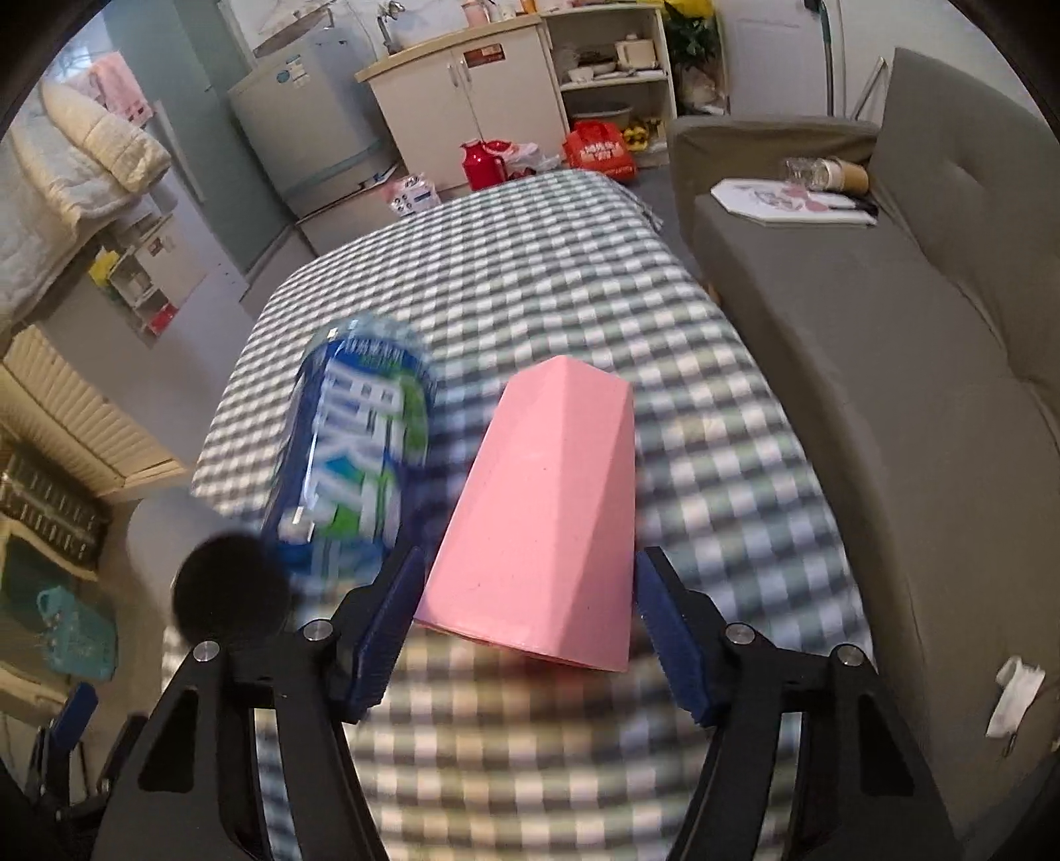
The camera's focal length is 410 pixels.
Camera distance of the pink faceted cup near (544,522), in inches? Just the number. 4.0
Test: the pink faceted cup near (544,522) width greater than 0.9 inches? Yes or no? Yes
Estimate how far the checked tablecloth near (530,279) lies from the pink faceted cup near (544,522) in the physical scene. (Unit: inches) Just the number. 8.0
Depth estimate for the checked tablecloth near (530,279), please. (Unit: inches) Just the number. 10.2
